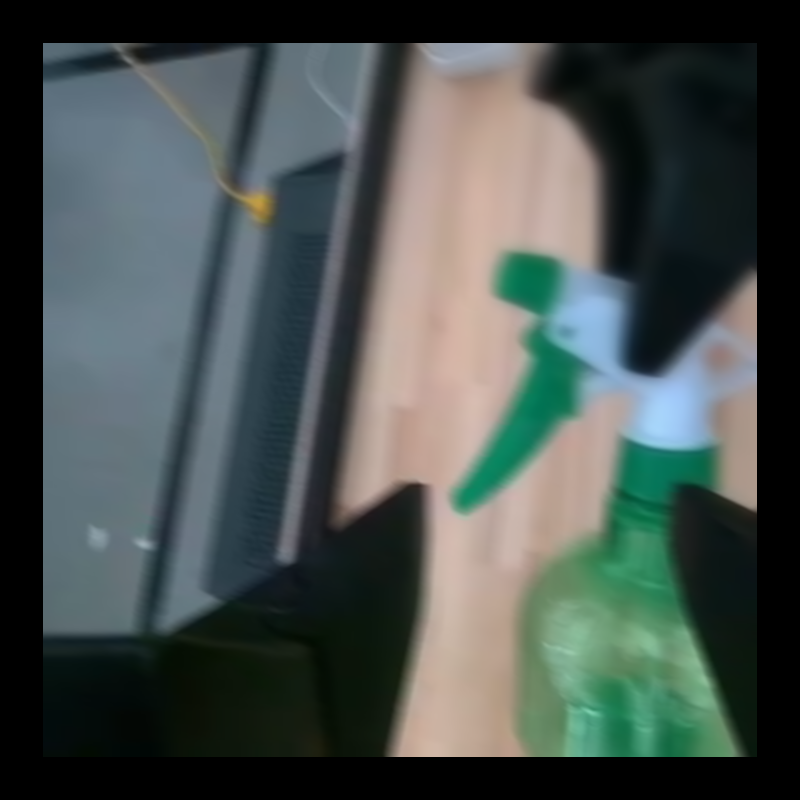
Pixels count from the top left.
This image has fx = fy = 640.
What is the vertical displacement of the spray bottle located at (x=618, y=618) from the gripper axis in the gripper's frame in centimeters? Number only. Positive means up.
-6.8
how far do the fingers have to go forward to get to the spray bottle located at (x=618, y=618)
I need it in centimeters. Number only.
6.0
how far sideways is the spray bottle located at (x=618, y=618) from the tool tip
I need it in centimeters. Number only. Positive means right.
+2.6
